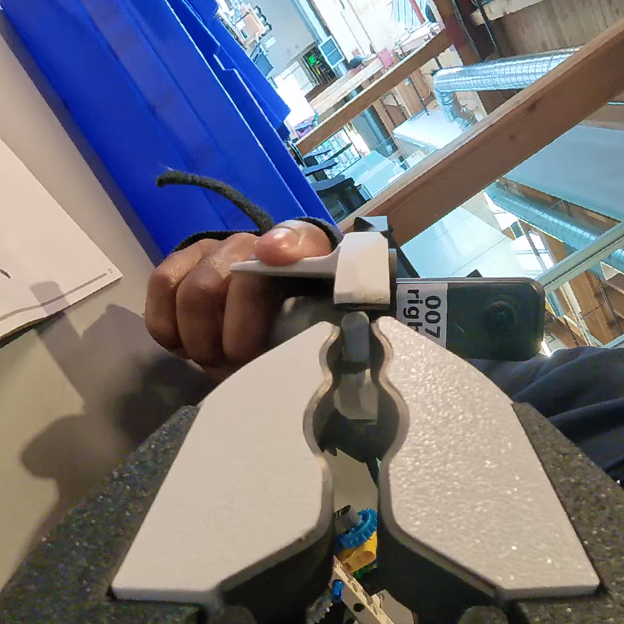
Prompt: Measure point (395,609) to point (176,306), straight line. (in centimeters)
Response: 26.2 centimeters.

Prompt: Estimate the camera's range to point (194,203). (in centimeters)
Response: 35.8 centimeters.

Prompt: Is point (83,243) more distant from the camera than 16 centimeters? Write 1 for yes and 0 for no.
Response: 1

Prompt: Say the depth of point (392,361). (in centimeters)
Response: 10.6 centimeters.

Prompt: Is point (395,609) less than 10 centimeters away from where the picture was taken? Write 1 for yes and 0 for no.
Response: 0

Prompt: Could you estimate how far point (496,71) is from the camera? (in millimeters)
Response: 4534 millimeters.

